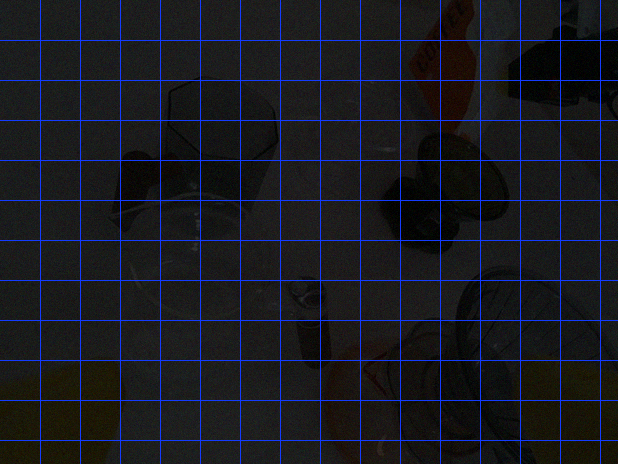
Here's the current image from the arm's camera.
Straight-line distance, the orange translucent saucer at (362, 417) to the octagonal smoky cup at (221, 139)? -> ~23.4 centimeters
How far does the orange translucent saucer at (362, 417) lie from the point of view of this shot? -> ~30.4 centimeters
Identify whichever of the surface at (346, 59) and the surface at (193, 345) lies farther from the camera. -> The surface at (346, 59)
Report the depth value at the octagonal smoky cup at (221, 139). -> ~27.2 centimeters
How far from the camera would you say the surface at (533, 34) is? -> ~77.3 centimeters
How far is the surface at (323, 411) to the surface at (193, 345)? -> ~11.1 centimeters
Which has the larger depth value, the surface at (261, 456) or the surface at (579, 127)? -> The surface at (579, 127)
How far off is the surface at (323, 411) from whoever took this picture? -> ~29.8 centimeters
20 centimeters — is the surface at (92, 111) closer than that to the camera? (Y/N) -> N
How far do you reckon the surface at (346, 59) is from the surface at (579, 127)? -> ~48.3 centimeters
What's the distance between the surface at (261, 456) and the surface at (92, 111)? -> ~32.4 centimeters
